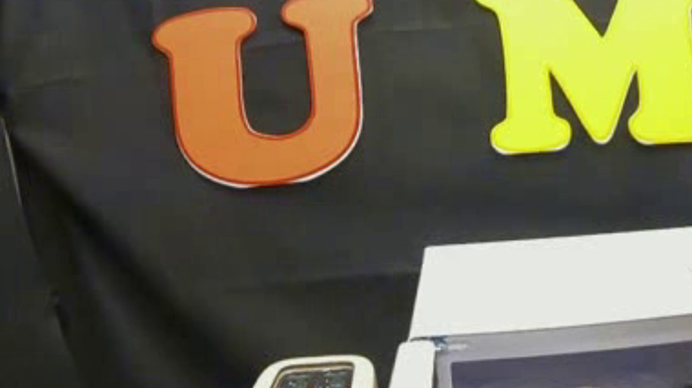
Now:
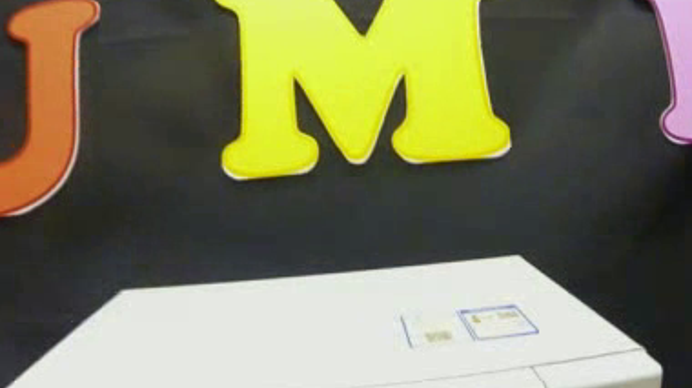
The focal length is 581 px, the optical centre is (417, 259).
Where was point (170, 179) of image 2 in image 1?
[440, 153]
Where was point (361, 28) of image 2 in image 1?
[599, 29]
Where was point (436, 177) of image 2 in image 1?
[661, 157]
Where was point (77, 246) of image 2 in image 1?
[348, 211]
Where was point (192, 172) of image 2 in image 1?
[461, 147]
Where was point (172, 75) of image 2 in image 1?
[439, 63]
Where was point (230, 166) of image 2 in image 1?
[498, 143]
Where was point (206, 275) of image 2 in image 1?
[479, 235]
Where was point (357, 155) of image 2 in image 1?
[601, 136]
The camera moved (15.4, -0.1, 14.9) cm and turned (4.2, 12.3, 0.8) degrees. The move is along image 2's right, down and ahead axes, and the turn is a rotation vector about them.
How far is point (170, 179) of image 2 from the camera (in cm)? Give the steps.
Match in image 1: (440, 153)
Lens distortion: too large to triangulate
Depth by eye ≈ 60.4 cm
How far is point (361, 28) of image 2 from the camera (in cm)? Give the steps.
Match in image 1: (599, 29)
Lens distortion: too large to triangulate
Depth by eye ≈ 63.1 cm
